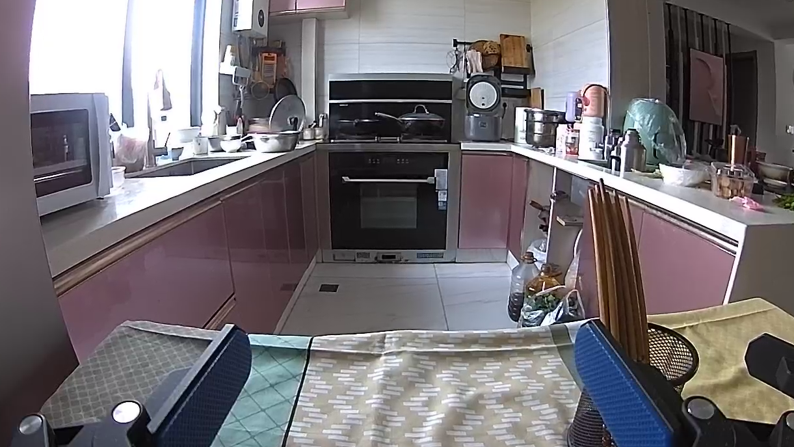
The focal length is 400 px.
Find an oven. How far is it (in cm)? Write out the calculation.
Pixel: (391, 201)
Opposite edges: (322, 202), (458, 202)
Size in pixels = 458 − 322 = 136 px
True size ≈ 87.5 cm
Distance = focal length × true size ÷ size in pixels = 400 × 87.5 ÷ 136 = 257.4 cm
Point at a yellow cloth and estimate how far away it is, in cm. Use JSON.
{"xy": [719, 333], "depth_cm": 40.0}
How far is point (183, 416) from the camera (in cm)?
6.8
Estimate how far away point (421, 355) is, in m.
0.407
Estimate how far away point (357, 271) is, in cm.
253.0
